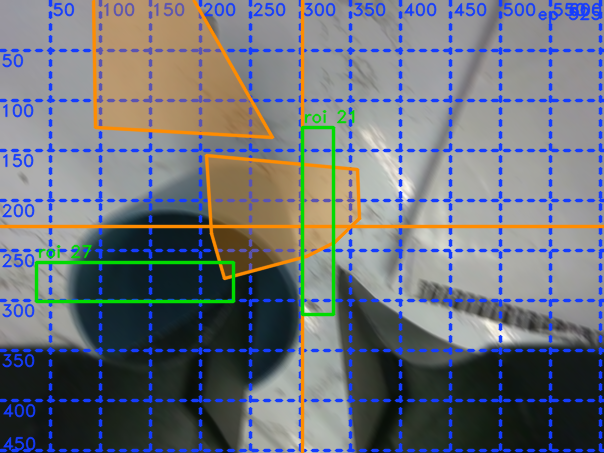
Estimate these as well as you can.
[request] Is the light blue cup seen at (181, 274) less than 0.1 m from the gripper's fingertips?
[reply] Yes
